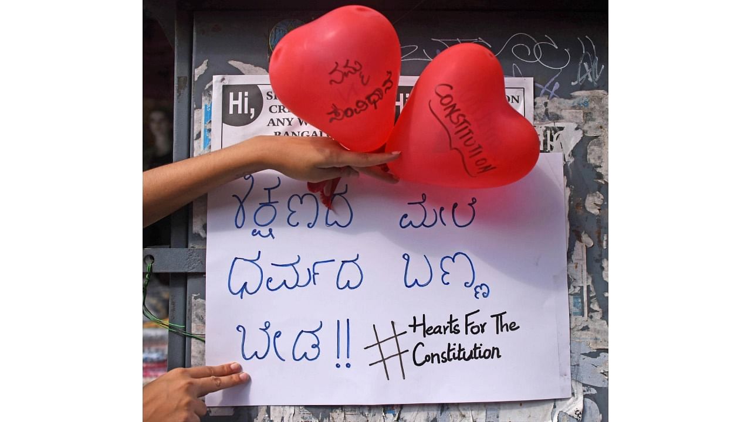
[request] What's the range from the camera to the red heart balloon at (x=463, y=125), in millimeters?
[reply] 590
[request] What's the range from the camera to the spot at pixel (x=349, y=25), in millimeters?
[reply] 551
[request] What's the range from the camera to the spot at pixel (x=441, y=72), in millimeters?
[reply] 596
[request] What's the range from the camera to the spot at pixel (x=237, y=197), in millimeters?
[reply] 706
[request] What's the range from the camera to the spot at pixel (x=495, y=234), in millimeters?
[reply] 707
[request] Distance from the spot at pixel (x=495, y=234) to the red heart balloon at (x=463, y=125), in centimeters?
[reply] 18.5
